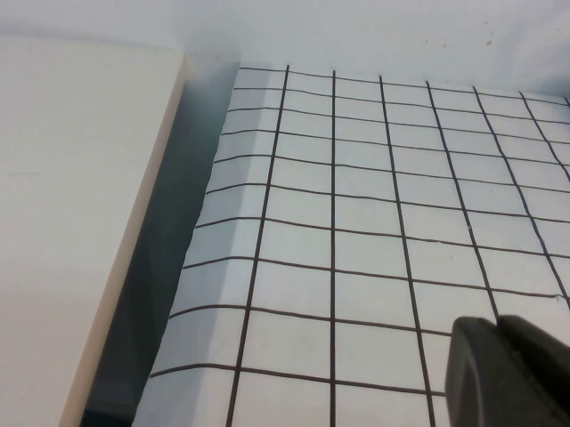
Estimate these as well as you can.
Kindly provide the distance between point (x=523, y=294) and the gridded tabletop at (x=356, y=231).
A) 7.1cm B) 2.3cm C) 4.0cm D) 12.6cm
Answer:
D
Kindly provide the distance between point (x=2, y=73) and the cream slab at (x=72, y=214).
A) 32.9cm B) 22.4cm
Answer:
B
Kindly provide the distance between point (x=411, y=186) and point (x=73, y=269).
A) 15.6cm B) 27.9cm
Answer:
B
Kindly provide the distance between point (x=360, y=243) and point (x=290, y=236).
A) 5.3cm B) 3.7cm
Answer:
A
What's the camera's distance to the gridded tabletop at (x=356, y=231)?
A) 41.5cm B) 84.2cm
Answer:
A
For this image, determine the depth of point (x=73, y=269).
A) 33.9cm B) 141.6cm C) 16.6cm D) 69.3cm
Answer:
A
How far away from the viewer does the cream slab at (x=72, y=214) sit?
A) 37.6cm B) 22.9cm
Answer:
A
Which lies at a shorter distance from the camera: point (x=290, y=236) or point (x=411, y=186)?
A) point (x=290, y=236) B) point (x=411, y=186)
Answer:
A
